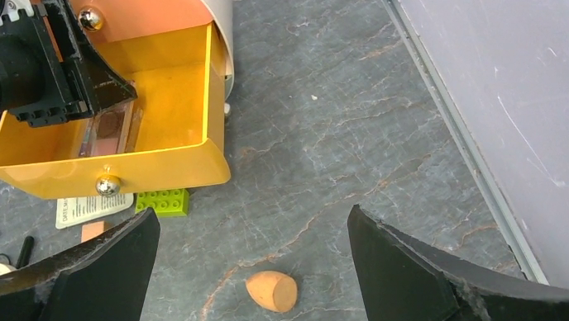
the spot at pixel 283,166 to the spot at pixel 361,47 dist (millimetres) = 226
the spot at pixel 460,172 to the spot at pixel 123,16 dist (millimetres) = 405
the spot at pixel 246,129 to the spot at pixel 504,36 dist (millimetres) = 315
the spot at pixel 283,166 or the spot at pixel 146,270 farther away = spot at pixel 283,166
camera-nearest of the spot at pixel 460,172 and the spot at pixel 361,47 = spot at pixel 460,172
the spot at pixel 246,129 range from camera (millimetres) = 501
